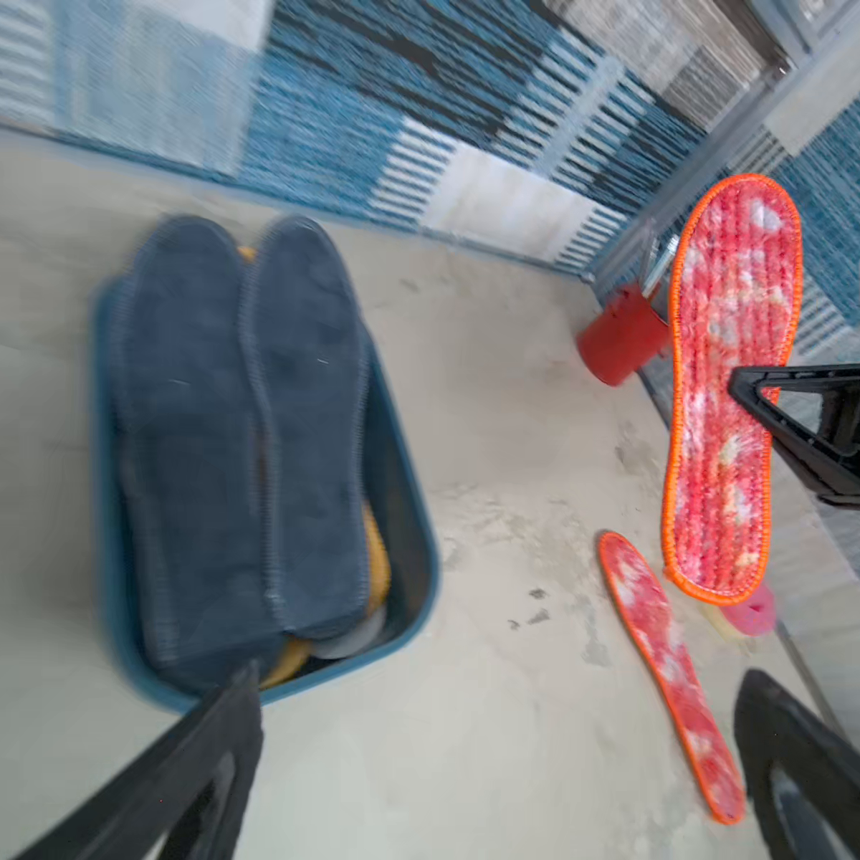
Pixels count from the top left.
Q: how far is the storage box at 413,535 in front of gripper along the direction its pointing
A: The storage box at 413,535 lies ahead of the gripper tips, along the gripper axis, by 0.186 m.
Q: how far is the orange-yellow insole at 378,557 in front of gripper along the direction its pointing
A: The orange-yellow insole at 378,557 lies ahead of the gripper tips, along the gripper axis, by 0.180 m.
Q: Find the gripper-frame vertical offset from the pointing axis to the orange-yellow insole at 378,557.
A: For the arm to point straight at the orange-yellow insole at 378,557, its up/down shift in the gripper's frame is 0.131 m down.
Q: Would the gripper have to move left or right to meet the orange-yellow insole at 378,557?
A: Relative to the gripper, the orange-yellow insole at 378,557 is on the left.
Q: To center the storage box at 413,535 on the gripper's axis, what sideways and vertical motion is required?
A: The in-plane displacement from the gripper axis to the storage box at 413,535 amounts to 0.058 m to the left and 0.118 m down.
